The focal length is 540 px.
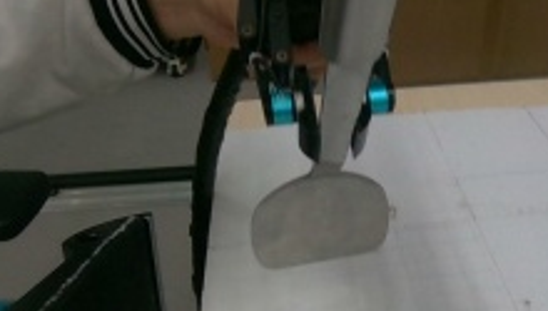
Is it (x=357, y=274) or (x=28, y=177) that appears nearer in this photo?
(x=357, y=274)

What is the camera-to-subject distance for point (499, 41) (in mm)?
2039

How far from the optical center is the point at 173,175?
1590 mm

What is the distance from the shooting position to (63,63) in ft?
1.34

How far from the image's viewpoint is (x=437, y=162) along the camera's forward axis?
56.0cm

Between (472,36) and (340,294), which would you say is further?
(472,36)

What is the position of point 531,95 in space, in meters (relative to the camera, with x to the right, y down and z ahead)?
(0.342, -0.081, 0.686)

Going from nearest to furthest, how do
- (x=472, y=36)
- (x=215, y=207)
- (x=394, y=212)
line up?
(x=394, y=212) → (x=215, y=207) → (x=472, y=36)

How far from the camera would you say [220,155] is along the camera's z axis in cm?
60.7

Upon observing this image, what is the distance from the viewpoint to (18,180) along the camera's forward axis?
1.844 feet

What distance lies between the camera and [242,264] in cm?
46.5

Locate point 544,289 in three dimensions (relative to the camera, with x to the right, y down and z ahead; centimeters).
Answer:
(21.8, 10.8, 40.3)

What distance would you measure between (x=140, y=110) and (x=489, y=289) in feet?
5.98

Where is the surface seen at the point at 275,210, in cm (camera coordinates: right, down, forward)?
(0.2, 3.5, 33.9)

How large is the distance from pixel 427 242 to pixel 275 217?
0.19 meters

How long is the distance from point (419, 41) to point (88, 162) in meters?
1.23

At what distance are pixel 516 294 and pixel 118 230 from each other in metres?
0.40

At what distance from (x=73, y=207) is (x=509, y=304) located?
1400mm

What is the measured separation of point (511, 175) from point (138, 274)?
518 mm

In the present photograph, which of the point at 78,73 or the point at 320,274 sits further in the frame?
the point at 320,274

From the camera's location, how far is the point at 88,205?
159.1cm

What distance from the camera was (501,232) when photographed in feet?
1.52

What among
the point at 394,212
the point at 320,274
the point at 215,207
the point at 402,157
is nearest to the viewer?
the point at 320,274
